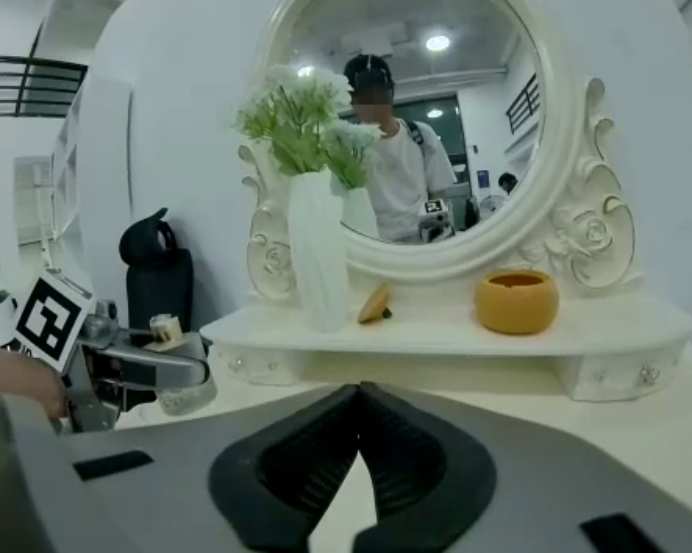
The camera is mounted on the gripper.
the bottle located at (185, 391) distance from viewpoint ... 0.191m.
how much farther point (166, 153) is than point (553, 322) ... 0.445m.
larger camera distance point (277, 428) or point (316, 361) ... Point (316, 361).
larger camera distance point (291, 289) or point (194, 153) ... Point (194, 153).
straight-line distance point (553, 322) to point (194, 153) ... 0.894m.
